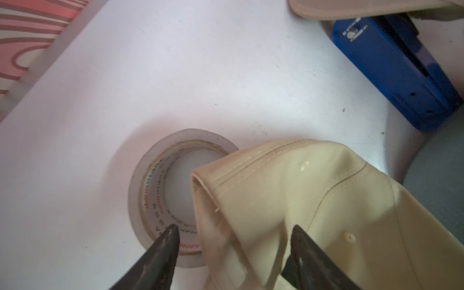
The lateral move that lines the hand up with the tape roll at (x=150, y=195) is 71 mm left.
Measured from the fingertips, the blue stapler at (x=389, y=70) is 232 mm away.
Counting only the direction the gripper points, the tape roll at (x=150, y=195) is ahead of the jaw tips by 43 mm.
